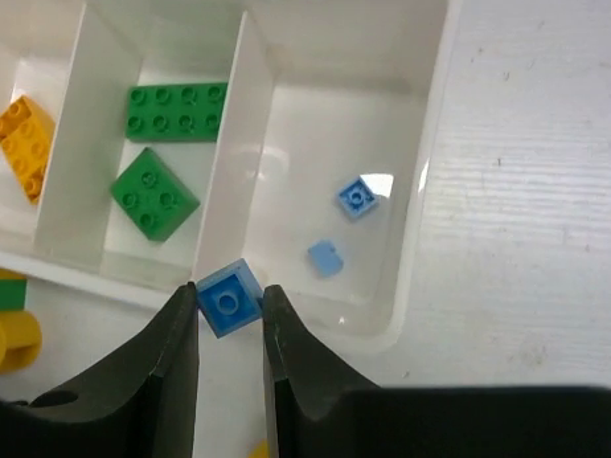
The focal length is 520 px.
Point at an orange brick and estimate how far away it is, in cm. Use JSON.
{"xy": [24, 144], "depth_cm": 31.6}
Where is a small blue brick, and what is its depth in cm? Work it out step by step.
Pixel: (229, 297)
Endpoints: (204, 313), (258, 283)
Size in pixels = √((258 − 204)² + (313 − 283)²) = 62 px
True size ≈ 1.8 cm
Distance = focal length × true size / size in pixels = 520 × 1.8 / 62 = 15.1 cm
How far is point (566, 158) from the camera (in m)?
0.252
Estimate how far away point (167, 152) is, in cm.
30.7
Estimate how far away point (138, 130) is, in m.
0.300
